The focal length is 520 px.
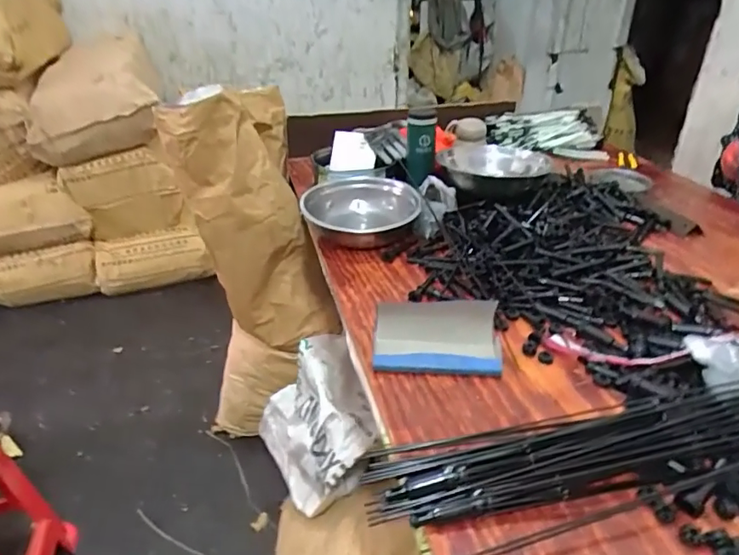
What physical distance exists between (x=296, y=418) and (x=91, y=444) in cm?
96.3

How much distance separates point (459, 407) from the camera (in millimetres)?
614

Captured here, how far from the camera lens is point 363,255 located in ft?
3.101

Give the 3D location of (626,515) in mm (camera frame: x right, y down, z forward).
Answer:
(235, 218, 477)

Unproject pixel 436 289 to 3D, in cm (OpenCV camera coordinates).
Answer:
(10.5, 1.9, 81.5)

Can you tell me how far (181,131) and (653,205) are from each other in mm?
961

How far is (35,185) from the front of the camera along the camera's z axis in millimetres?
2281

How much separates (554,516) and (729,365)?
0.245 metres

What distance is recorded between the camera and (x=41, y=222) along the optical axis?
7.645ft

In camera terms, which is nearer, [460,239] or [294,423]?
[460,239]

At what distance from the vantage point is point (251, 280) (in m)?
1.283

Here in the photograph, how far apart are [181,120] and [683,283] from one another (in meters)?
0.978

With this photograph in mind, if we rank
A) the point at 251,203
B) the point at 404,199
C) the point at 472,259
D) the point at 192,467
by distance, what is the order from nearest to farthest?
1. the point at 472,259
2. the point at 404,199
3. the point at 251,203
4. the point at 192,467

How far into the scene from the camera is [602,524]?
0.473 m

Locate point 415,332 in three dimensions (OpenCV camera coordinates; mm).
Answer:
(63, 75, 716)

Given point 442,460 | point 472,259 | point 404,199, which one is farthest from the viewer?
point 404,199

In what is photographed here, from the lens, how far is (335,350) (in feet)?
4.102

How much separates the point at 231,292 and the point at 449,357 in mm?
770

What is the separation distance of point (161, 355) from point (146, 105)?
3.478 feet

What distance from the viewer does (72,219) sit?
2.336 metres

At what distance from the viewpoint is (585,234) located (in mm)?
909

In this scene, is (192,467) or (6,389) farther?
(6,389)
